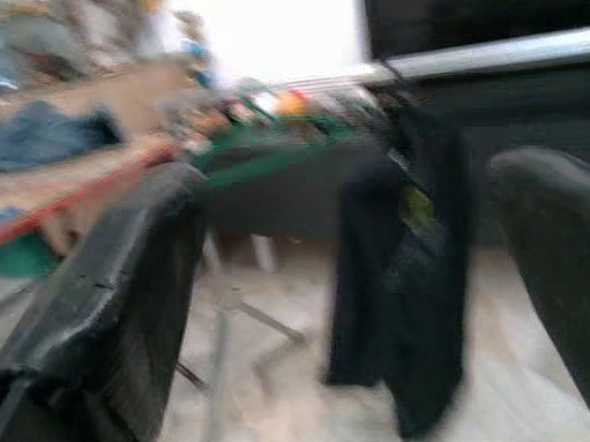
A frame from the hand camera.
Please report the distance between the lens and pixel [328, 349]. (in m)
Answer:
0.764 m.
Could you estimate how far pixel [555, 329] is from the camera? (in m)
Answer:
0.085 m.
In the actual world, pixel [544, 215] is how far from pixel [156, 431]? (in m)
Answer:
0.088 m.
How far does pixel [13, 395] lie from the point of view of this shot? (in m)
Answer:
0.067 m.
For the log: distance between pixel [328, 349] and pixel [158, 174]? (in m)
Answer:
0.710 m.
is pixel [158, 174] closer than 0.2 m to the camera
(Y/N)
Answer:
Y.
